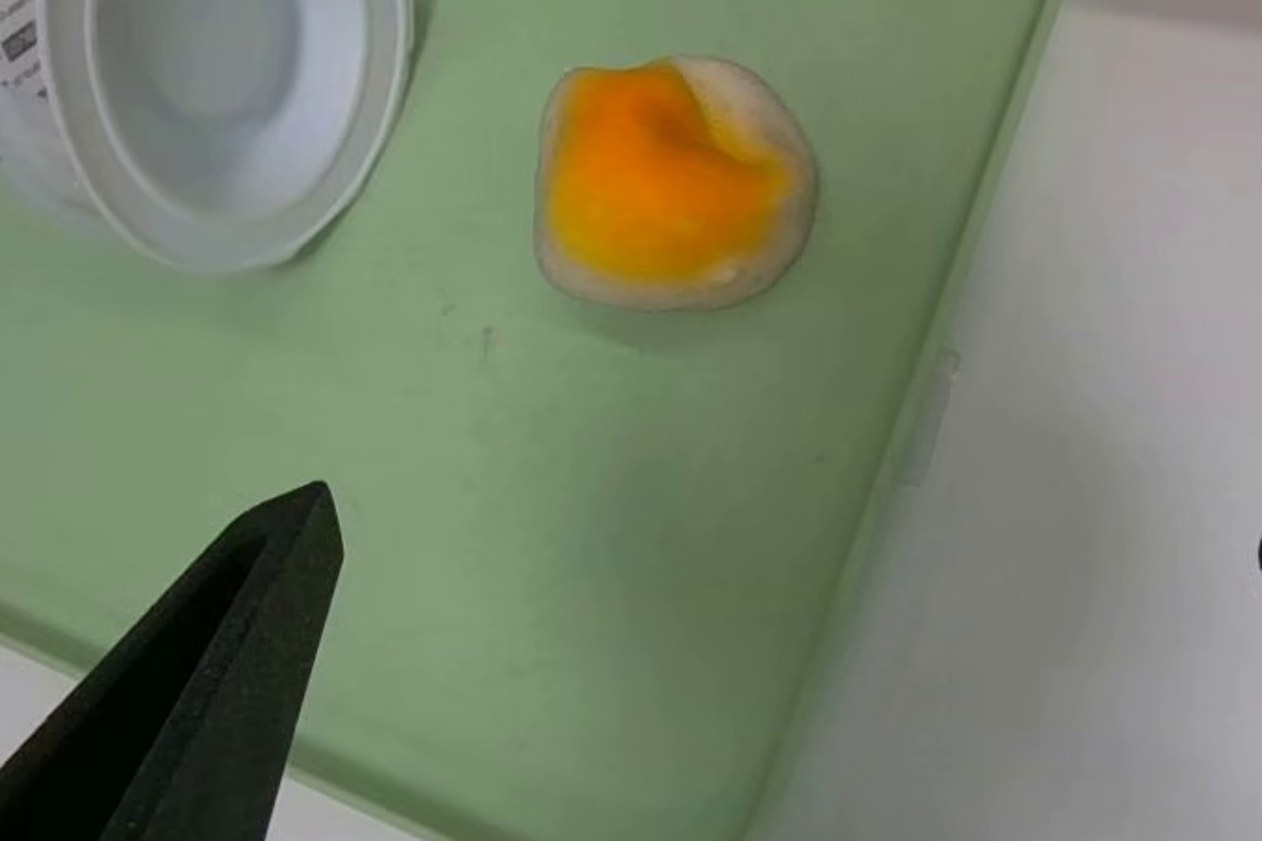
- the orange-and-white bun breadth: 5.9 centimetres.
